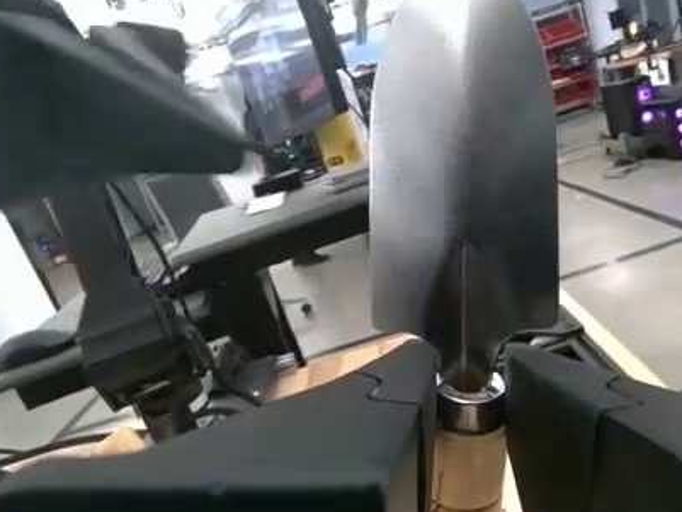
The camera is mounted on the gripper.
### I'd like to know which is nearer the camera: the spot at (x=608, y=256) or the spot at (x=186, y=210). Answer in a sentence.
Weighing the spot at (x=608, y=256) against the spot at (x=186, y=210) for camera distance, the nearer is the spot at (x=608, y=256).

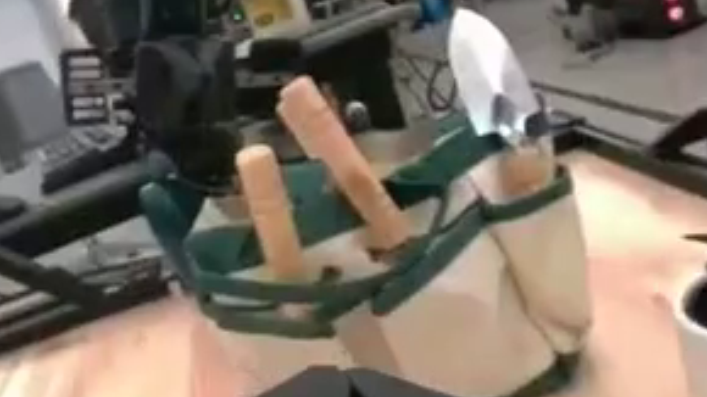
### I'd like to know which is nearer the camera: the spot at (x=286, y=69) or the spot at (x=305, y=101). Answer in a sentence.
Weighing the spot at (x=286, y=69) against the spot at (x=305, y=101) for camera distance, the nearer is the spot at (x=305, y=101).

